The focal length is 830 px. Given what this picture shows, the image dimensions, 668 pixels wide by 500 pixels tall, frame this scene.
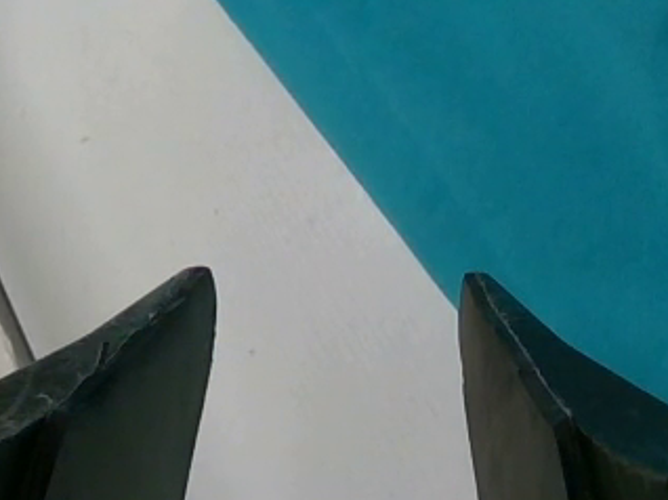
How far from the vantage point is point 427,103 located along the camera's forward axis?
27.6 cm

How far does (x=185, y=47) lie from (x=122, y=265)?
0.108 meters

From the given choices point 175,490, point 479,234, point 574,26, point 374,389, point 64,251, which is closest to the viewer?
point 175,490

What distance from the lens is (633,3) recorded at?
23.0cm

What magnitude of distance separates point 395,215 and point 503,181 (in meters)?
0.043

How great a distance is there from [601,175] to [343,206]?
0.101 metres

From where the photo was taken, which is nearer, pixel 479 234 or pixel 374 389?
pixel 479 234

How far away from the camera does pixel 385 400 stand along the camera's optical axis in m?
0.300

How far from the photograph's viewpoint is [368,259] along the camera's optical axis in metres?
0.301

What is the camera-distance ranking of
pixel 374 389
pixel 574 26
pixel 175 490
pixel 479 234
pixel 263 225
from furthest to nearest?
pixel 263 225
pixel 374 389
pixel 479 234
pixel 574 26
pixel 175 490

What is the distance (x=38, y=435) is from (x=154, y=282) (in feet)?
1.006

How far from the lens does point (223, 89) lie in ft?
1.128

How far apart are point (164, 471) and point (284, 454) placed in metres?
0.220

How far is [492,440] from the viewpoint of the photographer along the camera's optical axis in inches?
4.35

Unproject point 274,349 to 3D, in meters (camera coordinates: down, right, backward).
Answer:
(0.039, -0.024, -0.335)

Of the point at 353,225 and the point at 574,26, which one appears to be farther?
the point at 353,225

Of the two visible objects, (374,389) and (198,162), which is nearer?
(374,389)

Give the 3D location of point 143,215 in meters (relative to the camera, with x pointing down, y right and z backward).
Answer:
(-0.016, -0.087, -0.382)

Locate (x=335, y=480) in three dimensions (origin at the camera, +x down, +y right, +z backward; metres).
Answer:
(0.086, 0.001, -0.319)

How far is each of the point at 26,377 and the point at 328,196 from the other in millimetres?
219

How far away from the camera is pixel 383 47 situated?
0.285m

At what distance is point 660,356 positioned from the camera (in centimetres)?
23.3

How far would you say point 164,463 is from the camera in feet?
0.395
